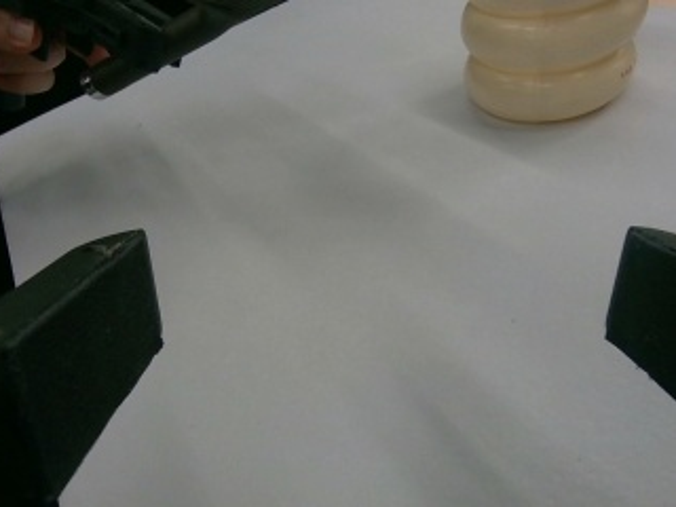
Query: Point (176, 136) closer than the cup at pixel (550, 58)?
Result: no
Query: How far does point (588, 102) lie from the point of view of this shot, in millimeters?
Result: ~264 millimeters
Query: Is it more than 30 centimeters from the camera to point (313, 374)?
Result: no
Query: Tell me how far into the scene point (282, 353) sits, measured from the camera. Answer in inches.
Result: ~8.2 inches
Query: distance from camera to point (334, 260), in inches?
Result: ~9.6 inches
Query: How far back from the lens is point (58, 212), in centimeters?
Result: ~35.2 centimeters
